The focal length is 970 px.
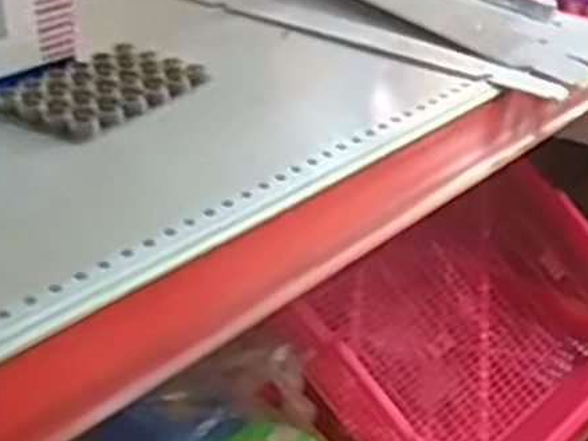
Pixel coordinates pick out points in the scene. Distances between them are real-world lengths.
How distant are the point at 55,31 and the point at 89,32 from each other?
0.075 ft

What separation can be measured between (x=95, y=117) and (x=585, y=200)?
21.92 inches

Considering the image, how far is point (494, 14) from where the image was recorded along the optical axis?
68.8cm

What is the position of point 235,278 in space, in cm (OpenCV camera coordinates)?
(-2.6, 2.7, 45.6)

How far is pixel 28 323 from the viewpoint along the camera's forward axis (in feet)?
1.305

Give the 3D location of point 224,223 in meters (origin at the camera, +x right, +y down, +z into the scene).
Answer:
(-0.032, 0.002, 0.471)

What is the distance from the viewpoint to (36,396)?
15.40 inches

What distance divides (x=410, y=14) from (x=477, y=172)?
182mm

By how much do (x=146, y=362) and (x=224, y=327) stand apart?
1.66 inches

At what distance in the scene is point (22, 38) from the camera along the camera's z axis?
1.973 ft

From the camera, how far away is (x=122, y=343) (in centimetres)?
41.8

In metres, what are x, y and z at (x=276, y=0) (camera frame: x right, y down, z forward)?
(-0.011, -0.166, 0.759)

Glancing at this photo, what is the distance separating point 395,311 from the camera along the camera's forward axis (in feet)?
2.659

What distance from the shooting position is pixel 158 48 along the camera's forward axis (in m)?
0.651

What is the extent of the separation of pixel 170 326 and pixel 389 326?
385mm

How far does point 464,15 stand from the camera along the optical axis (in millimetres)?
697

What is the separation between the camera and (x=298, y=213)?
19.34 inches
